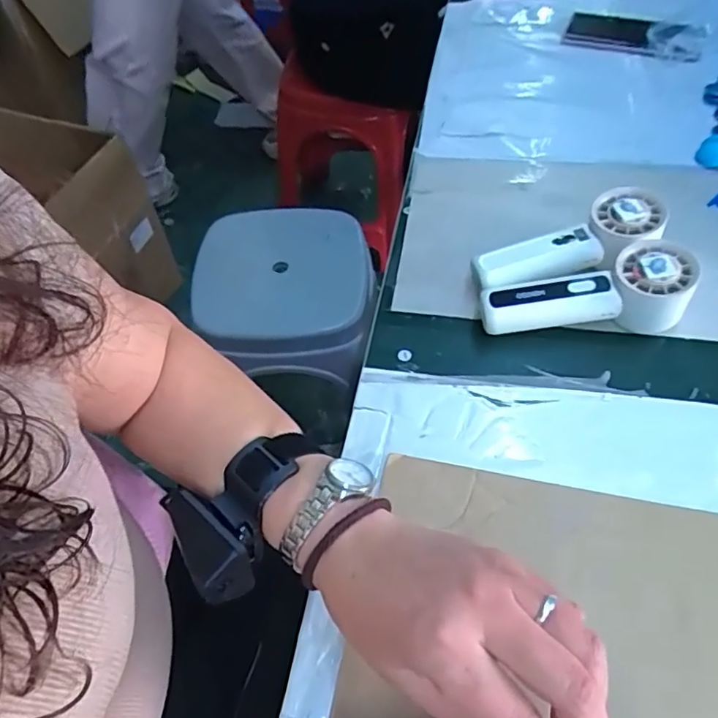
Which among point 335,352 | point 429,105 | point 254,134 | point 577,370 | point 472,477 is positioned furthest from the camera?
point 254,134

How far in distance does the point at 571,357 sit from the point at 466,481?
0.449 feet

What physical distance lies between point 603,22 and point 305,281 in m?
0.532

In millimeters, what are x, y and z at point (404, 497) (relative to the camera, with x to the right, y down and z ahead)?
(31, 94, 390)

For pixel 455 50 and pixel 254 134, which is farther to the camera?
pixel 254 134

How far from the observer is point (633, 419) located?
418mm

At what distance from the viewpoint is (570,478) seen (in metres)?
0.392

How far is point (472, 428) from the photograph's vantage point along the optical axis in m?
0.422

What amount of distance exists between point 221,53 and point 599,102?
1181mm

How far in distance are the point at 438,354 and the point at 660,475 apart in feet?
0.593

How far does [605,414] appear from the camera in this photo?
16.61 inches

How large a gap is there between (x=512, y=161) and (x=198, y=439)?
443 mm

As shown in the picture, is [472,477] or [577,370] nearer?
[472,477]

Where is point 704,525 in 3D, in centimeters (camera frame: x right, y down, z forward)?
(21.9, 10.5, 36.3)

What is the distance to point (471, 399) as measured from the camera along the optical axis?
1.430ft

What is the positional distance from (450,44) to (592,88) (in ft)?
0.579

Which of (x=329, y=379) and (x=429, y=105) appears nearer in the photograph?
(x=429, y=105)

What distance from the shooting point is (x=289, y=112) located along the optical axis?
1281 mm

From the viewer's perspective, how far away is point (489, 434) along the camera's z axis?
0.418m

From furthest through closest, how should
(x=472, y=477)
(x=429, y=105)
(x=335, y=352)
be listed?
1. (x=335, y=352)
2. (x=429, y=105)
3. (x=472, y=477)

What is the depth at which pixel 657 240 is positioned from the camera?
0.447m

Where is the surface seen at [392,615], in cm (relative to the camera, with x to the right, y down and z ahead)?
(1.5, 11.2, 25.0)

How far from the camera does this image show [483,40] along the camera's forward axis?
760 millimetres
